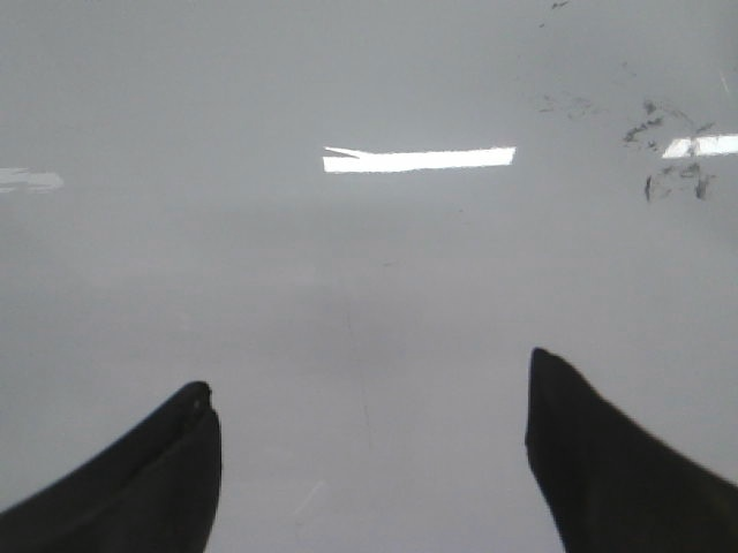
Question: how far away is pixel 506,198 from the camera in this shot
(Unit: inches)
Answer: 13.4 in

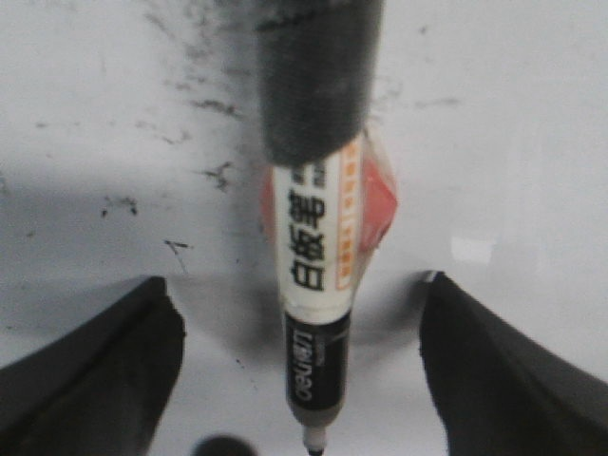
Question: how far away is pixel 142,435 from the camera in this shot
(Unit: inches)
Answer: 3.9 in

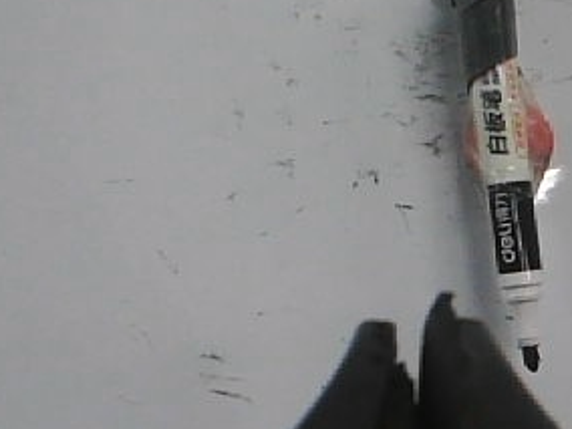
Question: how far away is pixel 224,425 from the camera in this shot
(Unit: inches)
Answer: 13.3 in

